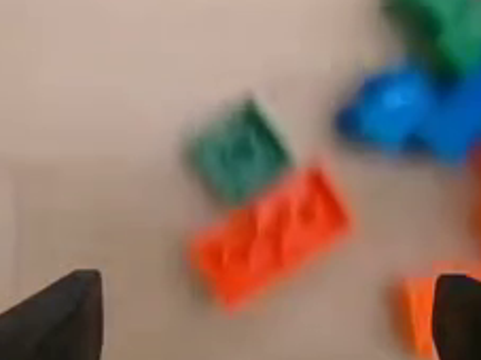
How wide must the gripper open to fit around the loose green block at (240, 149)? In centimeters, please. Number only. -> 3.6
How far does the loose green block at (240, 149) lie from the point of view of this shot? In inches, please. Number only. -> 11.1
